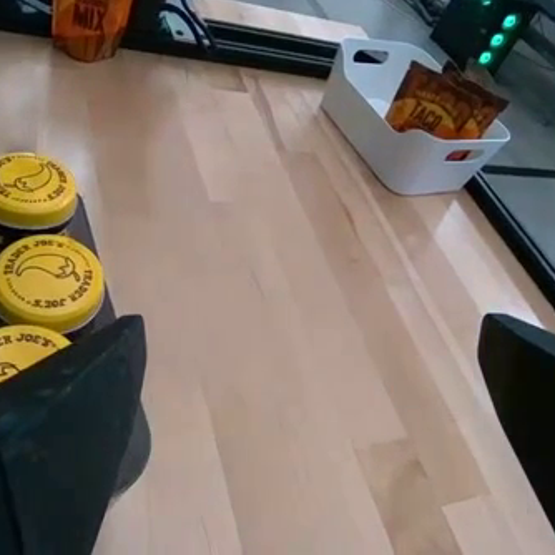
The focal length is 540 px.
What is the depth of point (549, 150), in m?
3.259
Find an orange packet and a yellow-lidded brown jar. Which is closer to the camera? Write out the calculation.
Orange packet: at (78, 7), depth ≈ 54.1 cm
Yellow-lidded brown jar: at (49, 279), depth ≈ 24.3 cm
Comparison: 24.3 < 54.1
Answer: yellow-lidded brown jar
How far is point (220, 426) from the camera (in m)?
0.345
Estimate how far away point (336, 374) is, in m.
0.402
